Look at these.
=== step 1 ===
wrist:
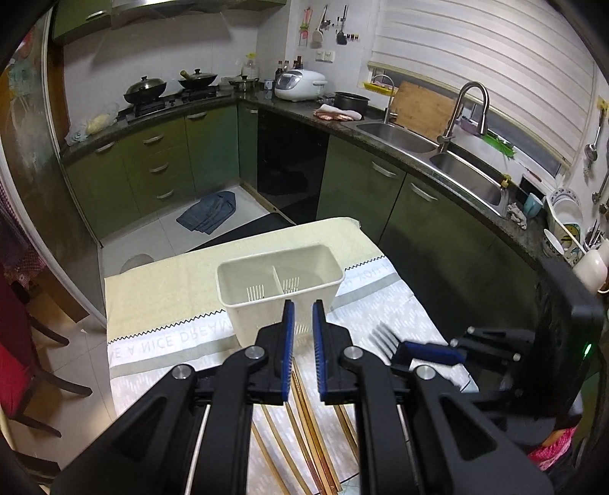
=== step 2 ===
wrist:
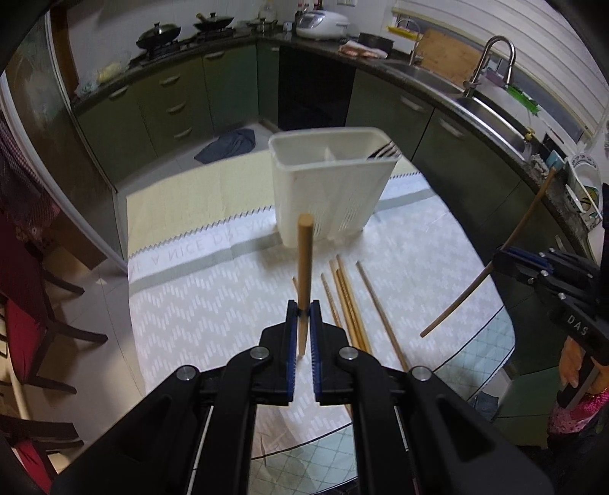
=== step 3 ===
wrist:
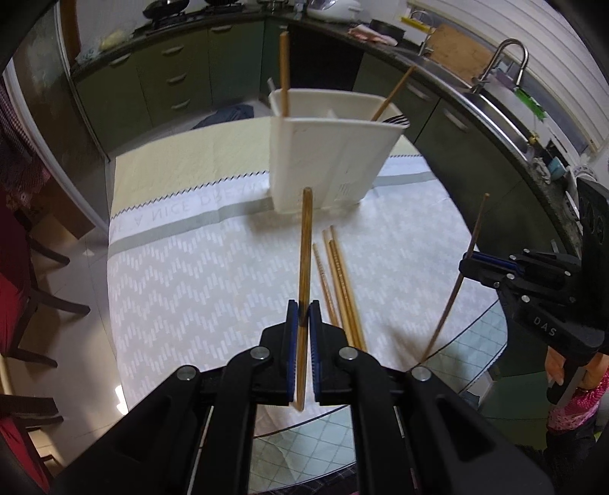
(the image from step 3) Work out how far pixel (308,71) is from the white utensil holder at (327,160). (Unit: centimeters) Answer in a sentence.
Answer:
The distance is about 123.5 cm.
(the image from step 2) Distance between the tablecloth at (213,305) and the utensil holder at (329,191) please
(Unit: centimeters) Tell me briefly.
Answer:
Around 21.2 cm.
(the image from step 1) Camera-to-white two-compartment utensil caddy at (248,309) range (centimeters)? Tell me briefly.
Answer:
Close to 23.8 cm.
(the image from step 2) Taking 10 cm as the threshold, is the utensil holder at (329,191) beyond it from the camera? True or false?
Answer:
True
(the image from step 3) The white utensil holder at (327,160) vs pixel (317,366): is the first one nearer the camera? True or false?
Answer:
False
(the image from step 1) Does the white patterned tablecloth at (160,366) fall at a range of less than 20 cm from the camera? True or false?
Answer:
False
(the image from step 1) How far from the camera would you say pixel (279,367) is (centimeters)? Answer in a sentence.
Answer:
The depth is 7.6 cm.
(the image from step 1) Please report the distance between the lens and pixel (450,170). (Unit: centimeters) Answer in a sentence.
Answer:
It's 78.1 cm away.
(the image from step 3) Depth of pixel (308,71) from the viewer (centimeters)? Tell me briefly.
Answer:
Depth: 105.3 cm.
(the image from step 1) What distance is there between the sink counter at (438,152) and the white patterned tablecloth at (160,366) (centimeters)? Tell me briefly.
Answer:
Roughly 126.5 cm in a straight line.
